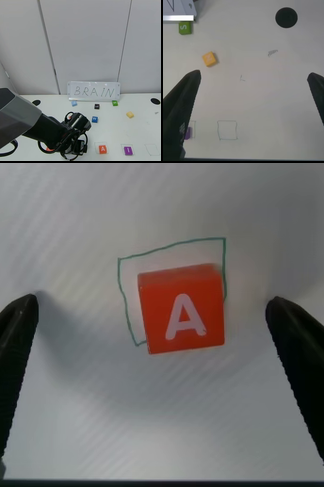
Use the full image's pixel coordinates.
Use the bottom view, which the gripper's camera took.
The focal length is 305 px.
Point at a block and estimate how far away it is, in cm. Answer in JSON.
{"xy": [184, 309], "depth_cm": 11.1}
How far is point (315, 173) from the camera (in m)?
0.106
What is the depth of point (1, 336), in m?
0.098
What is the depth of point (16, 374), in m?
0.099
